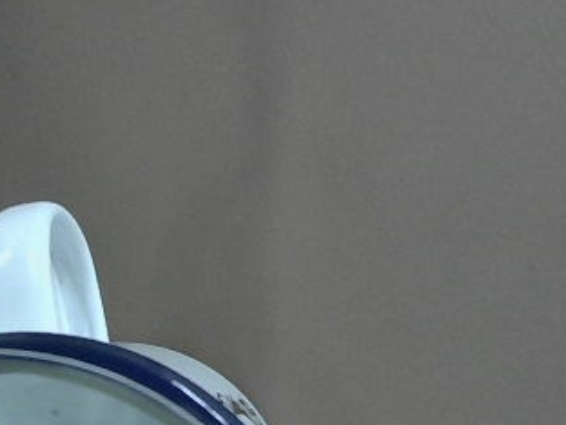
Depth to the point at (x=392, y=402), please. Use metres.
0.245
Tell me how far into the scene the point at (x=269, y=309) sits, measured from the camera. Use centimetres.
24.7
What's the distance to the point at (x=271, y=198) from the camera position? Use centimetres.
24.9
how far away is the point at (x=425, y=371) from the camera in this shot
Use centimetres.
24.6
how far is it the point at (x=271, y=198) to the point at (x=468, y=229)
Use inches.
2.3
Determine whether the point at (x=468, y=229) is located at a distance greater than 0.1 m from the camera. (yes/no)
yes
